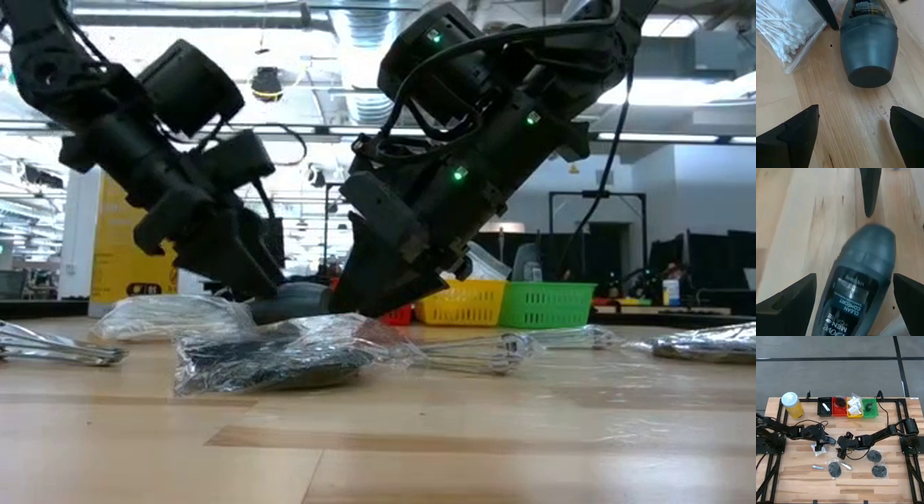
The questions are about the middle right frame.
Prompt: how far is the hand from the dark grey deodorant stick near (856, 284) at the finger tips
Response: about 0.3 in

